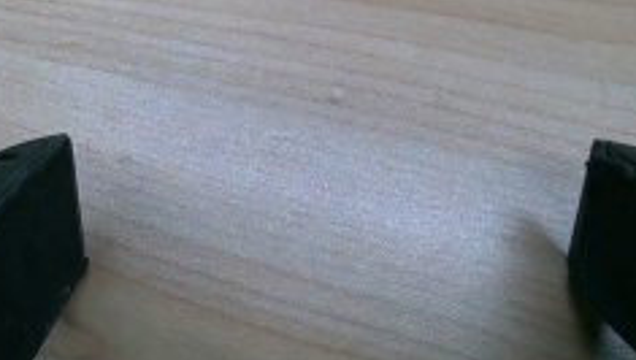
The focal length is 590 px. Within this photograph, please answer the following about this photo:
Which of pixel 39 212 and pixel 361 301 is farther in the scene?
pixel 361 301

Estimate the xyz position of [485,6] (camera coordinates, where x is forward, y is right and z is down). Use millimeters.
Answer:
(125, 35, -37)

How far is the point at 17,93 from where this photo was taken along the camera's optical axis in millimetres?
110

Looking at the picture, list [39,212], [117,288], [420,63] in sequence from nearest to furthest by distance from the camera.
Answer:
[39,212] < [117,288] < [420,63]

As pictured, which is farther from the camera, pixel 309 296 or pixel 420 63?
pixel 420 63

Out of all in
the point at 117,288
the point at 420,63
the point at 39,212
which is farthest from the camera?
the point at 420,63

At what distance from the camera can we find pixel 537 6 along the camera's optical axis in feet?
0.413

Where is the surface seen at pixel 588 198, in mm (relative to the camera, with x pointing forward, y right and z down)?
(86, 38, 3)

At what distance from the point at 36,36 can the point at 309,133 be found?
0.060 metres

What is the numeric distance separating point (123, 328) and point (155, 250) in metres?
0.014

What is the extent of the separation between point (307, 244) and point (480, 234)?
0.030 m

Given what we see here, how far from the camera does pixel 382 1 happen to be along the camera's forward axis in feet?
0.407

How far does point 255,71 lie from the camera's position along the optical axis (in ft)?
0.378

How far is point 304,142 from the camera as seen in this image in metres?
0.109

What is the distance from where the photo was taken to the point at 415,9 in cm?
12.4

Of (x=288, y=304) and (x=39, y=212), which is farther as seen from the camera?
(x=288, y=304)

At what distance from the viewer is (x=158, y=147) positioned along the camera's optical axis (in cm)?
10.7

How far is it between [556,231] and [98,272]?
79 millimetres

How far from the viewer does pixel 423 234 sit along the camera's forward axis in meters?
0.104

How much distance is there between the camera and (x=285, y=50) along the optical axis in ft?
0.385

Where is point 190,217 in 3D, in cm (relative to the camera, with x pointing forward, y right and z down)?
(10.2, -2.2, 0.7)

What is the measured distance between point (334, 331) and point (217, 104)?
0.047 m
